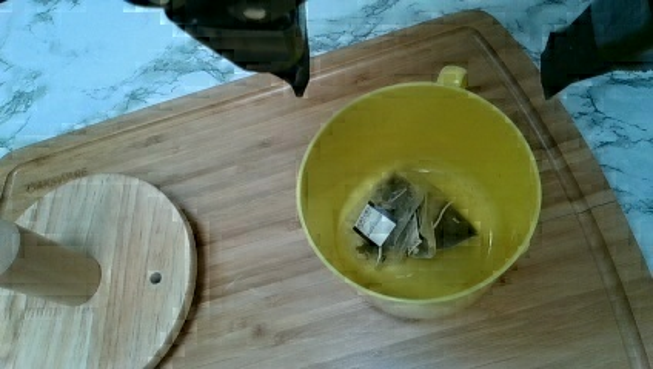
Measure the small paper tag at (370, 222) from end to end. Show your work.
Actual size ≈ 2.0 cm
Opposite edges: (360, 215), (389, 236)
Apparent size = √((389 − 360)² + (236 − 215)²) = 36 px
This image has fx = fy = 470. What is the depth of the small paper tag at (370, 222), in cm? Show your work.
Distance from the camera = focal length × actual size / apparent size = 470 × 2.0 / 36 = 26.1 cm
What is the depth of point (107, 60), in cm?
42.4
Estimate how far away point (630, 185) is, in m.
0.293
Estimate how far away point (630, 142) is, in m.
0.304
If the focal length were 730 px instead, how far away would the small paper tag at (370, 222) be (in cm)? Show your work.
Distance from the camera = focal length × actual size / apparent size = 730 × 2.0 / 36 = 40.6 cm
